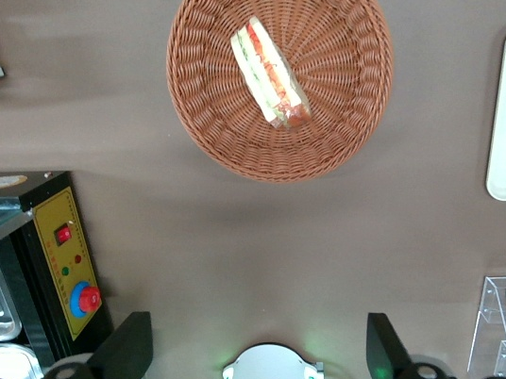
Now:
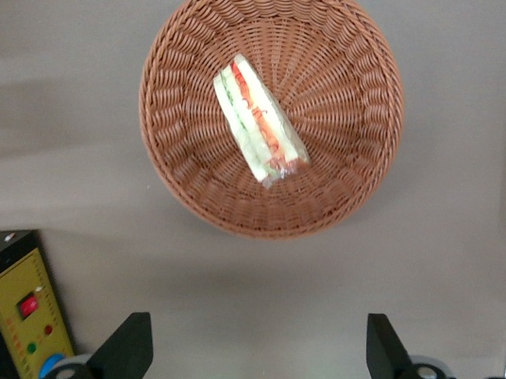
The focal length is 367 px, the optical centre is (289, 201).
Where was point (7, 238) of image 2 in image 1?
[45, 175]
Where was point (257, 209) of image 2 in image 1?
[264, 156]
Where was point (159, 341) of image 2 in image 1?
[172, 277]
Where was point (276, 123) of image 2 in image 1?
[284, 74]
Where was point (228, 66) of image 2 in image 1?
[244, 27]
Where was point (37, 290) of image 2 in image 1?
[69, 223]
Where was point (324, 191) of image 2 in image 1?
[323, 143]
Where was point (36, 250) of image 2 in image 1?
[69, 188]
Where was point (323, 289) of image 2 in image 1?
[319, 234]
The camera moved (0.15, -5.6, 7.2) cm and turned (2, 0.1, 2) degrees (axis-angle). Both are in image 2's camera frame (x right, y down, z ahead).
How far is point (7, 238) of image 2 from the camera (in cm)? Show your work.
In image 1: (45, 175)
Lens distortion: small
Without the rotation = (45, 175) rotated by (-2, -0.1, -2) degrees = (44, 196)
Parallax in y = 196 − 238 = -42 px
Pixels from centre = 196 − 201 = -5 px
Depth = (focal length × move down − pixels from centre × move ahead) / parallax = (367 × (-5.6) − (-5) × 7.2) / (-42) = (-2055.2 − (-36)) / (-42) = -2019.2 / (-42) = 48.1 cm
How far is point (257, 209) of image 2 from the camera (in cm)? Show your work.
In image 1: (264, 156)
Lens distortion: small
Without the rotation = (264, 156) rotated by (-2, -0.1, -2) degrees = (262, 170)
Parallax in y = 170 − 209 = -39 px
Pixels from centre = 170 − 201 = -31 px
Depth = (focal length × move down − pixels from centre × move ahead) / parallax = (367 × (-5.6) − (-31) × 7.2) / (-39) = (-2055.2 − (-223.2)) / (-39) = -1832 / (-39) = 47.0 cm
